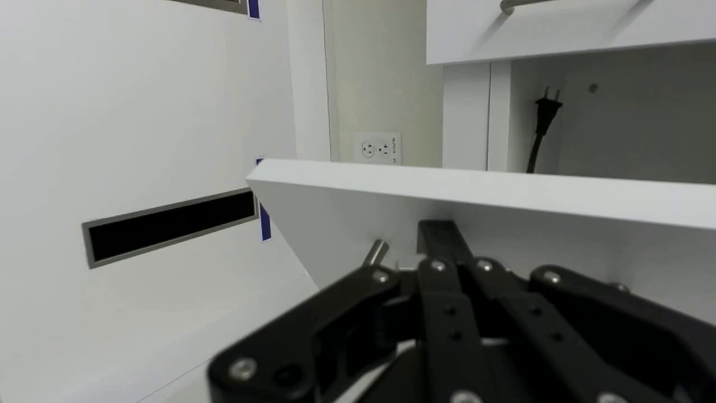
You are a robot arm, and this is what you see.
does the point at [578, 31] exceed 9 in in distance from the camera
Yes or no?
yes
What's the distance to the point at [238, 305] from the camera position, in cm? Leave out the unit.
87.5
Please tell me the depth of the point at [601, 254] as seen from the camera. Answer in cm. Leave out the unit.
15.1
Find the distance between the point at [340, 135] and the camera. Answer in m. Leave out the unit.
0.906
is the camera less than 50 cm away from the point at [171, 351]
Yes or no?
no
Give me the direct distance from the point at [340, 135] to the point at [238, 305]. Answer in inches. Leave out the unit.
16.8
